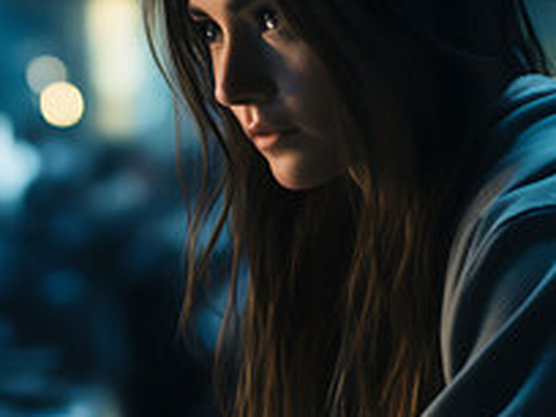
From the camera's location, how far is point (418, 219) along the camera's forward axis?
874 millimetres

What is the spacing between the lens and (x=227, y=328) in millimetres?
1105

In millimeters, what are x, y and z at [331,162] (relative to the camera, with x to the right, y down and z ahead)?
(39, -35, 912)

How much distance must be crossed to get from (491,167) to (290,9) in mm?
175

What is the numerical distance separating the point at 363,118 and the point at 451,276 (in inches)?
5.7

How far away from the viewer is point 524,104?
2.90 ft

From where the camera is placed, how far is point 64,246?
5449 millimetres

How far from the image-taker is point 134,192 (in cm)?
479

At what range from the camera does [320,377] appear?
107cm

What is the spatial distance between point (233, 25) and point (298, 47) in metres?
0.06

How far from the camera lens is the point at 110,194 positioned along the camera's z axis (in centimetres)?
506

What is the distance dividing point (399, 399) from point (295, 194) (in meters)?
0.30

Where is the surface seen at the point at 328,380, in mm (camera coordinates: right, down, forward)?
(43, 153, 1077)

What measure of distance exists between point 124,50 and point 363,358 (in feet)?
16.8

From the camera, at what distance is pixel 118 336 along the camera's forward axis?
3.96 metres

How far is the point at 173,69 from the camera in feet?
3.69

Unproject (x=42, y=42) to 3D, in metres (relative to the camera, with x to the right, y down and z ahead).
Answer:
(-1.25, -0.88, 6.19)
